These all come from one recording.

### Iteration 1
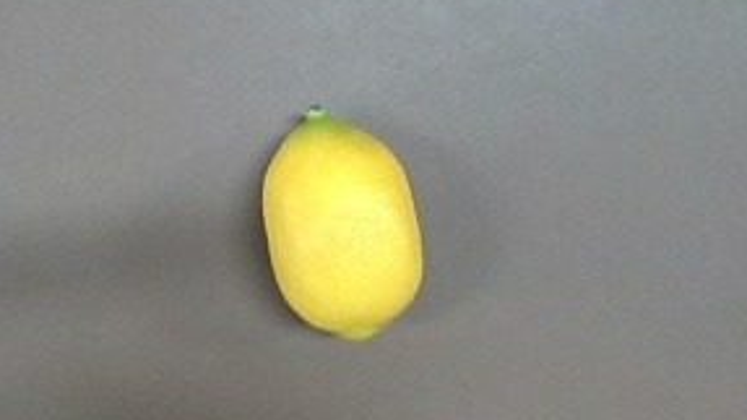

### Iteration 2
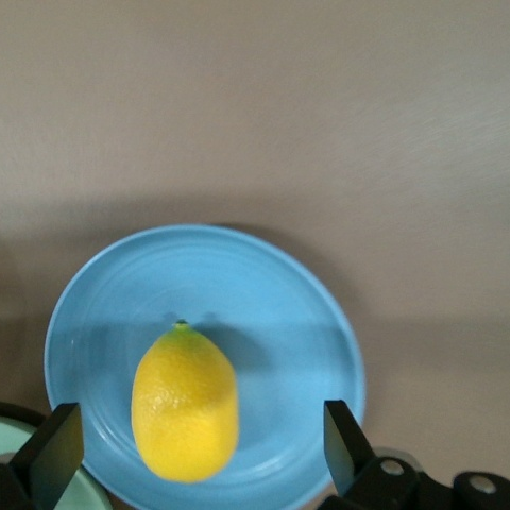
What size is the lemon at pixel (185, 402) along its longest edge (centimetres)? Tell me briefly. About 8.9 centimeters, I think.
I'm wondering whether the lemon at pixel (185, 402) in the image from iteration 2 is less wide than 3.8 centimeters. Nope.
